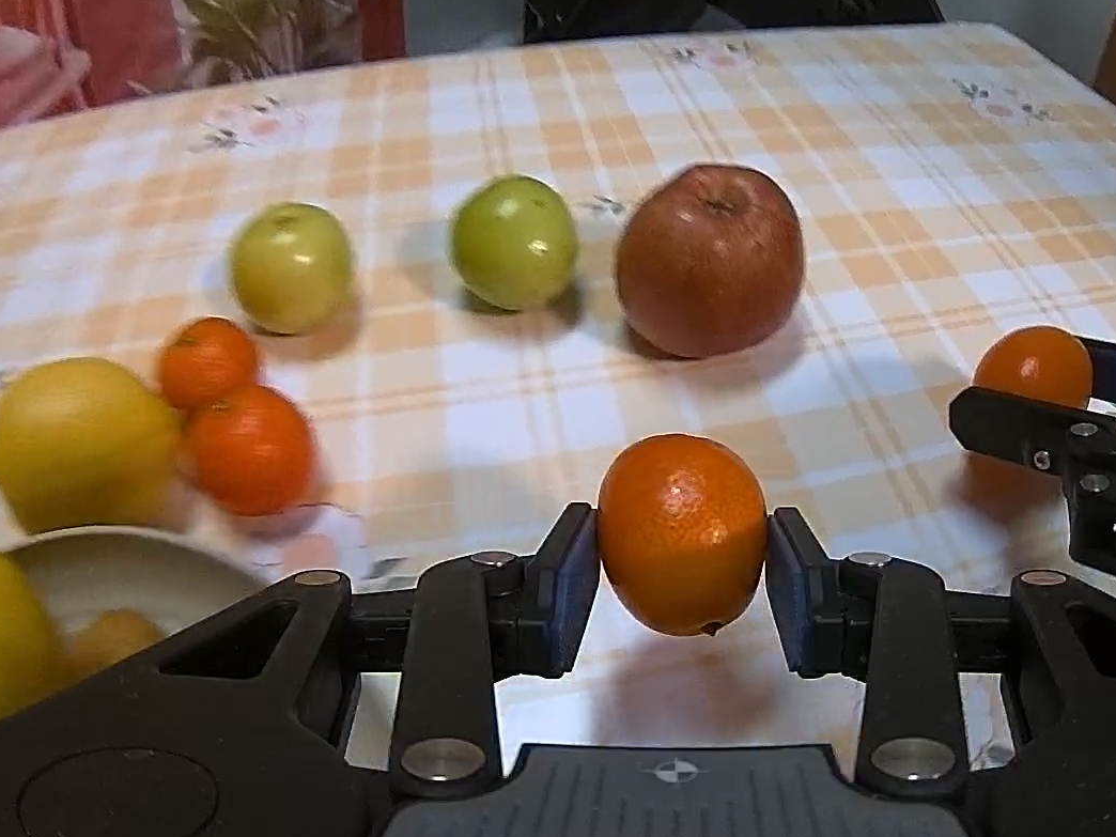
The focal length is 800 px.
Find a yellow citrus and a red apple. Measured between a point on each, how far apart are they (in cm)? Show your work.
Yellow citrus: at (81, 443), depth ≈ 17.4 cm
Red apple: at (709, 259), depth ≈ 24.4 cm
Gap across the image ≈ 18.1 cm
Depth gap = 24.4 − 17.4 = 7.0 cm
Distance = √(gap across the image² + depth gap²) = √(18.1² + 7.0²) = 19.4 cm
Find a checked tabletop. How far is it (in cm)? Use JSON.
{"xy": [963, 211], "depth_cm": 36.0}
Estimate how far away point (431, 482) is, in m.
0.231
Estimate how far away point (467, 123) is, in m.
0.387
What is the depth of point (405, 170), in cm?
35.3
